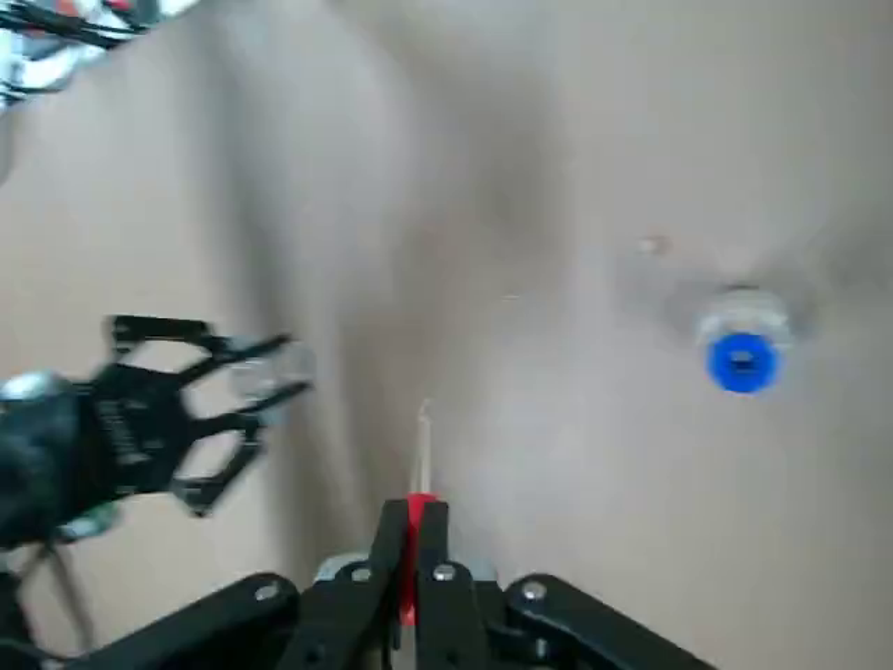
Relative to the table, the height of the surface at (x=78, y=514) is 31.8 cm.
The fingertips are 32.9 cm off the table.
